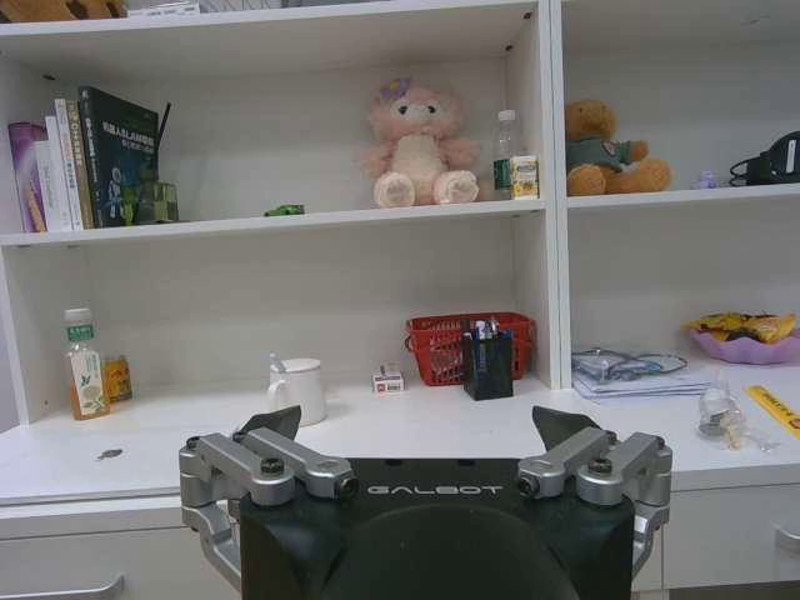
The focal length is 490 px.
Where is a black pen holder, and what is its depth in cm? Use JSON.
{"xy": [488, 368], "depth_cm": 85.9}
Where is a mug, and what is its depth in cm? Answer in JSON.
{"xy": [299, 389], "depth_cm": 78.5}
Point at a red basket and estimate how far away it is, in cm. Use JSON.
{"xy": [453, 349], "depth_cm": 94.4}
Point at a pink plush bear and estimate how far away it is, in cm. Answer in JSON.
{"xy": [413, 146], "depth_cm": 94.8}
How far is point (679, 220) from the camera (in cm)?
109.9
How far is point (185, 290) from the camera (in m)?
1.11
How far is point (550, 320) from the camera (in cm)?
88.4
